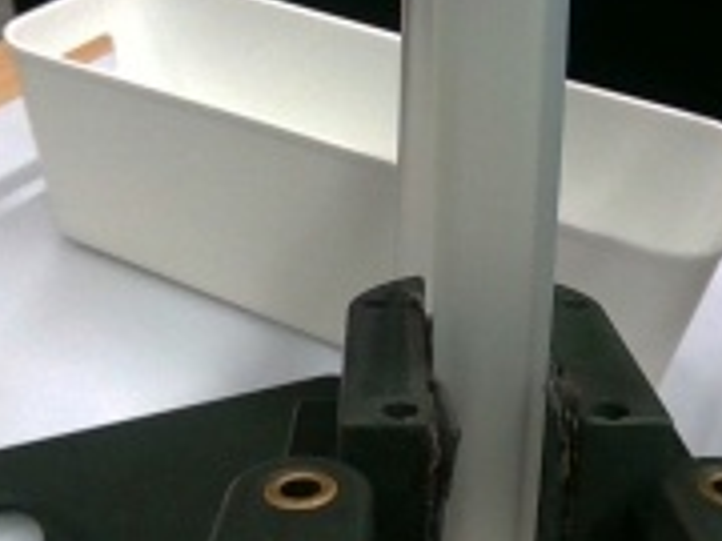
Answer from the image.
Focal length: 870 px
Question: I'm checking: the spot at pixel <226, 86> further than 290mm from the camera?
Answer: yes

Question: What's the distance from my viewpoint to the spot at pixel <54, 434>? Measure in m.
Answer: 0.307m

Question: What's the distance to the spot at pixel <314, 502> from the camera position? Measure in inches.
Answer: 2.7in

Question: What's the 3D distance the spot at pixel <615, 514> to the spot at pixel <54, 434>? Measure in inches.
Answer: 10.5in

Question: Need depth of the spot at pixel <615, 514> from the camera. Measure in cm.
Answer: 7.7cm

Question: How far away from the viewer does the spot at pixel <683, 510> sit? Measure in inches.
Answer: 2.7in

